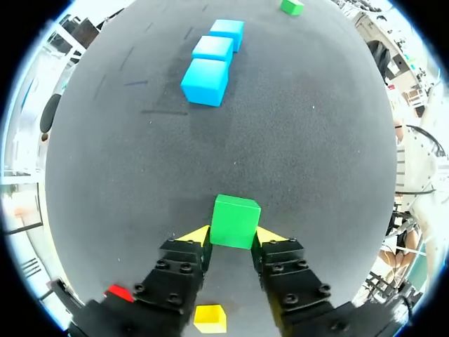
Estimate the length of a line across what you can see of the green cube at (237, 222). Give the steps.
True size ≈ 3.0 cm
Opposite edges: (212, 218), (257, 226)
Apparent size = √((257 - 212)² + (226 - 218)²) = 46 px
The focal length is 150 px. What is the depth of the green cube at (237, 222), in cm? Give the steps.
Depth = focal length × true size / apparent size = 150 × 3.0 / 46 = 9.8 cm
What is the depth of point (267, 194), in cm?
12.3
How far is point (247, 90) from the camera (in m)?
0.123
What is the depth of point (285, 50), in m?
0.126
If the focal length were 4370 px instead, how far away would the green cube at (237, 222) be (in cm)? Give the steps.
Depth = focal length × true size / apparent size = 4370 × 3.0 / 46 = 285.0 cm
